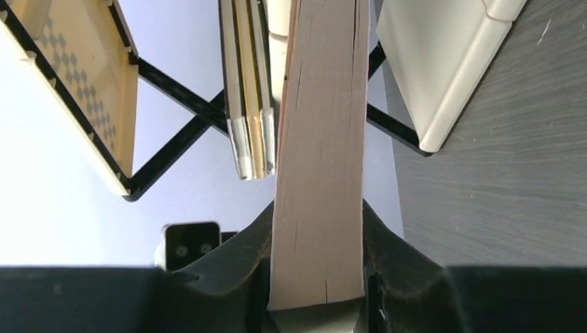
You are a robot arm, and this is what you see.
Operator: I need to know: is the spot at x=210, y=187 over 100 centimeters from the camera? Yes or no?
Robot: no
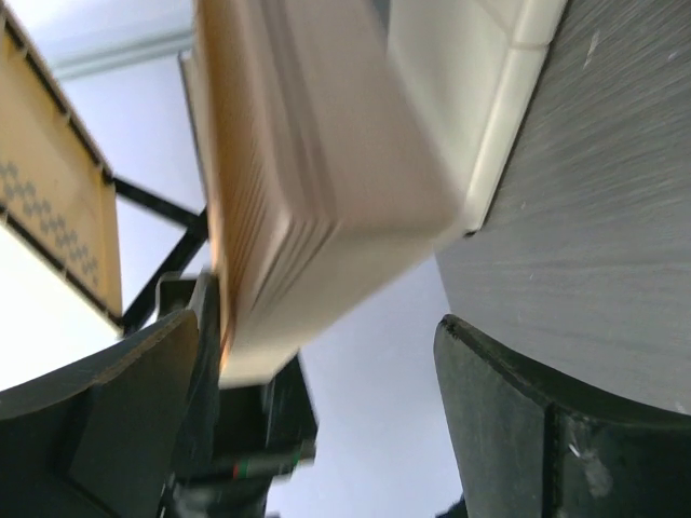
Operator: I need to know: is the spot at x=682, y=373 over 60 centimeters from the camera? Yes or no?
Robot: no
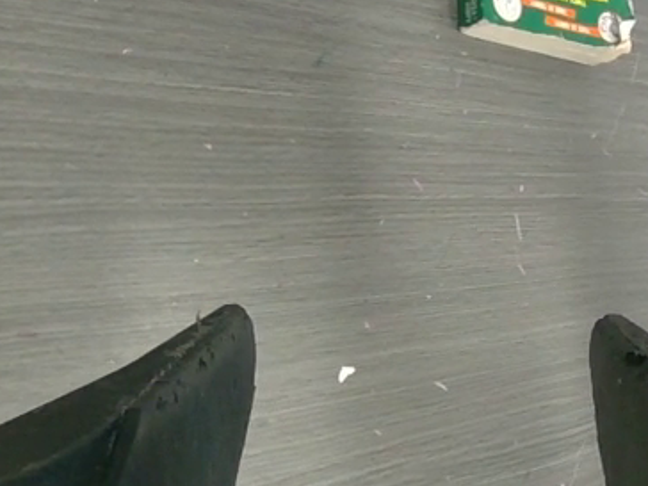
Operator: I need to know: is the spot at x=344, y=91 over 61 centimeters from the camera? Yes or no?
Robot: no
